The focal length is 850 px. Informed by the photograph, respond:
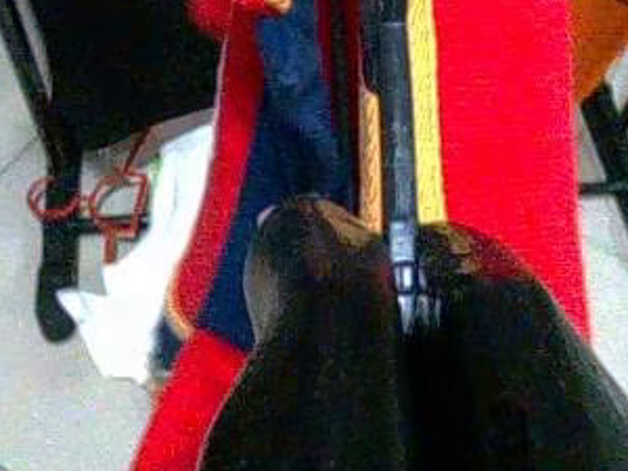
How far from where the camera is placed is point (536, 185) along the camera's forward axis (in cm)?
13.6

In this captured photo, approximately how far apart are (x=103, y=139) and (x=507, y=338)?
776 mm

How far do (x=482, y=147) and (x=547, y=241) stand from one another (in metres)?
0.019

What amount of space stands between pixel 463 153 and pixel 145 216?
0.777 meters

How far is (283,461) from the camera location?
6.1 centimetres

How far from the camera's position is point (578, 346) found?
0.072 metres

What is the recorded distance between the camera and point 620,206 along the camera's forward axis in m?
0.937

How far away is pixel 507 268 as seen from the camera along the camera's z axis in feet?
0.261

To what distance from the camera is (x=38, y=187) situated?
90.9cm

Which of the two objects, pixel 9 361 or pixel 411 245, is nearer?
pixel 411 245

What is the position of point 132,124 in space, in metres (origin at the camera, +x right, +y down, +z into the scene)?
(-0.170, -0.105, 0.789)

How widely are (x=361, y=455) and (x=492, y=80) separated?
0.089m

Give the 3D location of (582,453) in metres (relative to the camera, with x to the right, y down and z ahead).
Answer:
(0.019, 0.016, 0.062)

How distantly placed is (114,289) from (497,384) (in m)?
0.807

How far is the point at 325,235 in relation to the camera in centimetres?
8.8

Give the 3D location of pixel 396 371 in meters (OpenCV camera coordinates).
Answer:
(0.007, 0.011, 0.069)

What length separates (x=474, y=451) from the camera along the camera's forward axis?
6.5cm

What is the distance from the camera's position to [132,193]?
0.895m

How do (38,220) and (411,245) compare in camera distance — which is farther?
(38,220)

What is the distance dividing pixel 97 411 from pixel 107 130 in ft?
0.865
